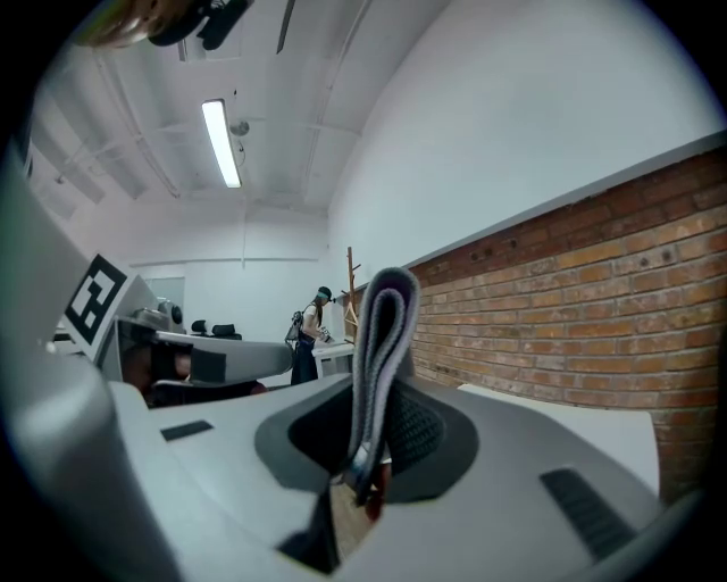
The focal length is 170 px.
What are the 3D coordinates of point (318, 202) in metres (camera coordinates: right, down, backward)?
(-0.913, -1.556, -2.818)

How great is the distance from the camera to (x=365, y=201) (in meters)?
1.509

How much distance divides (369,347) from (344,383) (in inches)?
0.93

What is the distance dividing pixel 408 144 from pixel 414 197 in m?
0.388

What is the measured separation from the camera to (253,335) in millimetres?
2254

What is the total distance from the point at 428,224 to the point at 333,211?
7.259 feet

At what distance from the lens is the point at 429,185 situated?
774mm

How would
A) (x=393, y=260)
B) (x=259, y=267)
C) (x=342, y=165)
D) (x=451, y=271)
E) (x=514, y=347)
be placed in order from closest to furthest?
(x=514, y=347), (x=451, y=271), (x=393, y=260), (x=342, y=165), (x=259, y=267)

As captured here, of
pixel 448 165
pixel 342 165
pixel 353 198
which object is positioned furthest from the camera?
pixel 342 165

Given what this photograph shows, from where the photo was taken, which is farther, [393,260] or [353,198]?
[353,198]

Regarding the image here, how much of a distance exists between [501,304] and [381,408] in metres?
0.772

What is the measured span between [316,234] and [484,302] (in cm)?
285.0

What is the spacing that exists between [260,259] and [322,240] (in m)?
1.095

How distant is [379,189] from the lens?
49.08 inches

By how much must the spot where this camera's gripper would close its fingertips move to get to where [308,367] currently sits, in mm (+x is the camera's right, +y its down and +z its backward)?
(-727, 894, -1780)

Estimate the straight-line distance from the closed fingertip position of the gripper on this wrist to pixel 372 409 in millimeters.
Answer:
29

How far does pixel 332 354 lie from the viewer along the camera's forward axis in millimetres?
1818

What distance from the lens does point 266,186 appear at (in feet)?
7.659

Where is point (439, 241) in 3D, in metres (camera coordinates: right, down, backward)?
(0.331, -0.227, -0.763)

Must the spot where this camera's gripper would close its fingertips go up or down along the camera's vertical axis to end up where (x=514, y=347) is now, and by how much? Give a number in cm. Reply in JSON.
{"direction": "down", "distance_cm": 18.4}

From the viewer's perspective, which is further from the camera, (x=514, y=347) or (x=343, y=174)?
(x=343, y=174)

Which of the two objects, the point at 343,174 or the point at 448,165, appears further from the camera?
the point at 343,174

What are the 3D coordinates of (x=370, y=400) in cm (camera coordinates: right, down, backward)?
(0.1, 5.9, -8.2)

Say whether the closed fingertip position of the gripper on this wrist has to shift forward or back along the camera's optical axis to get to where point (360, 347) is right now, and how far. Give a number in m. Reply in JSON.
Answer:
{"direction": "back", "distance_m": 0.019}

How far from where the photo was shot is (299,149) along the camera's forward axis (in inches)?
69.56

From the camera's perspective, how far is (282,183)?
2.335 meters

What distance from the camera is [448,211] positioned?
0.694 meters
